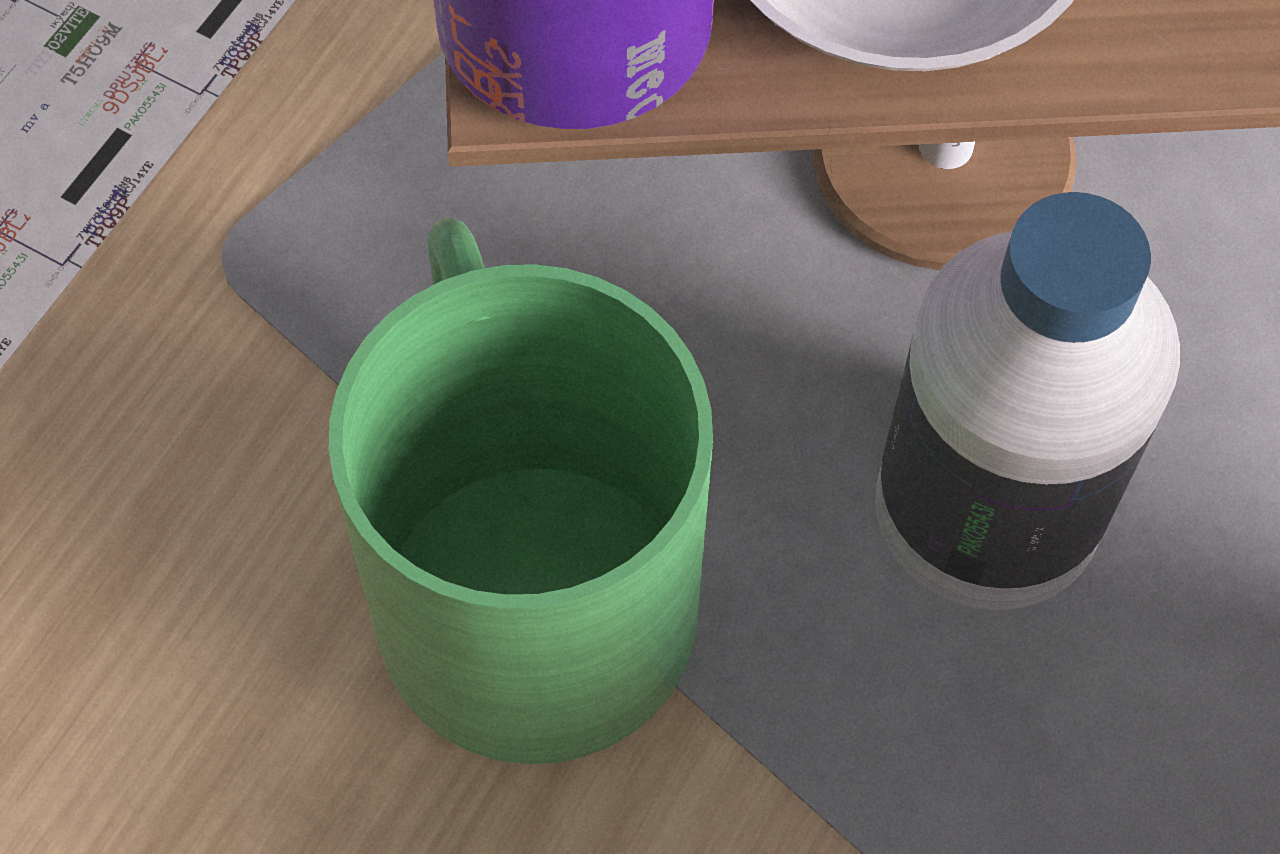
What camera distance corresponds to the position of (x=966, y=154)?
0.62 metres

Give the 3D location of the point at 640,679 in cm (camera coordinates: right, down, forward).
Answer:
(0.0, 6.0, 52.2)

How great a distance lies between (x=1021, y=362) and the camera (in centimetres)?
47.9

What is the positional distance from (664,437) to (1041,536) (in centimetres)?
9.3

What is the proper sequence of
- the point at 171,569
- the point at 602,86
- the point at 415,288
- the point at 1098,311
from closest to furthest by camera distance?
the point at 1098,311 → the point at 602,86 → the point at 171,569 → the point at 415,288

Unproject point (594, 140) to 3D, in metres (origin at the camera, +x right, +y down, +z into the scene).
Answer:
(-0.011, -0.067, 0.516)

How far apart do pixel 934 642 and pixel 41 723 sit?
0.23m

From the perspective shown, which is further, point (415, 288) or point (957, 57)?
point (415, 288)

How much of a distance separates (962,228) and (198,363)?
0.21 m

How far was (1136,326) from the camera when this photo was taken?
1.578 feet

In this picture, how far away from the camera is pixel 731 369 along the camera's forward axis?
0.60m

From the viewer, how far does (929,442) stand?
0.51m

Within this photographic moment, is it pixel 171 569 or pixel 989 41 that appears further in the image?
pixel 171 569

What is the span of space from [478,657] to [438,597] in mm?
30

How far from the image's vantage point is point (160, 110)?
1475mm

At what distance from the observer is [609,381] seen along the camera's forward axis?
52.6cm

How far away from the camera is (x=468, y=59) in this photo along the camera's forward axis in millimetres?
503

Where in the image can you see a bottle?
[1026,404]
